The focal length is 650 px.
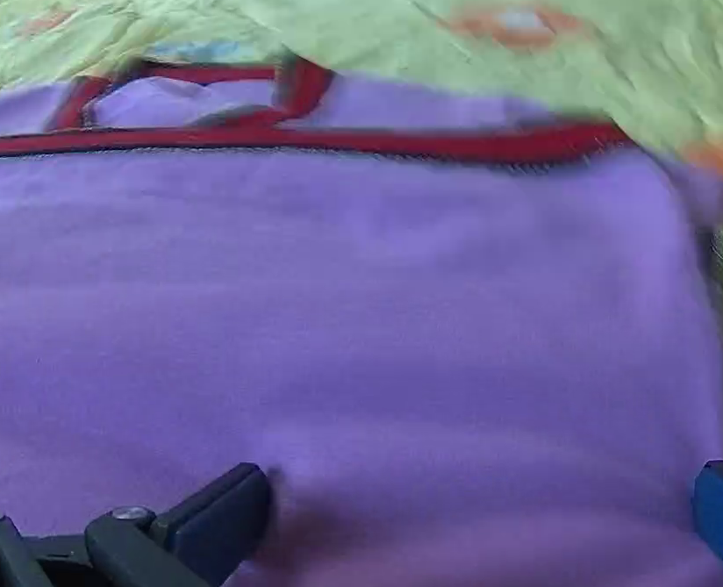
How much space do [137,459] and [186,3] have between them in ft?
1.497

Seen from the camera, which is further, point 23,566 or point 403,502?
point 403,502

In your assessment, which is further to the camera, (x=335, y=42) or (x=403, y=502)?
(x=335, y=42)

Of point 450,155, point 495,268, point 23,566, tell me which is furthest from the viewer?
point 450,155

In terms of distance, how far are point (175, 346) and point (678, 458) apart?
0.140 meters

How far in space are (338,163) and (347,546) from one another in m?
0.162

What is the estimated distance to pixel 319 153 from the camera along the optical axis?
0.867ft

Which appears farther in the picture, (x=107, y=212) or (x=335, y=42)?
(x=335, y=42)

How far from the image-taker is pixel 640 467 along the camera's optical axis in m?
0.132

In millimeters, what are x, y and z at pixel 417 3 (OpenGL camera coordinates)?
(33, 209, -440)

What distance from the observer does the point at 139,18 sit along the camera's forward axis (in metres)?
0.494

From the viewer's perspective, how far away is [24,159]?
0.306 m

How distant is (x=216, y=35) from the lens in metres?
0.429

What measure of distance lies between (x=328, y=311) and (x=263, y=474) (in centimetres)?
6.2

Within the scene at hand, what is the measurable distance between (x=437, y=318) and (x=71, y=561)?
117 mm

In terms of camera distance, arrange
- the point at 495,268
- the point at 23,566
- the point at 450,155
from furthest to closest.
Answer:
1. the point at 450,155
2. the point at 495,268
3. the point at 23,566

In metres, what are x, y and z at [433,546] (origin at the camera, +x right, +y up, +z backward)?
(0.014, -0.053, -0.130)

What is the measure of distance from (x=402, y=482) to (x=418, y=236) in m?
0.092

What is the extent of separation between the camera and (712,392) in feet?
0.457

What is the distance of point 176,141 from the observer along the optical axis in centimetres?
28.5

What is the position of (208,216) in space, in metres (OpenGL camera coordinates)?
(-0.057, 0.029, -0.239)

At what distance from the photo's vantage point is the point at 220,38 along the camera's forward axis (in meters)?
0.421

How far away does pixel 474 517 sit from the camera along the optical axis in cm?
13.4
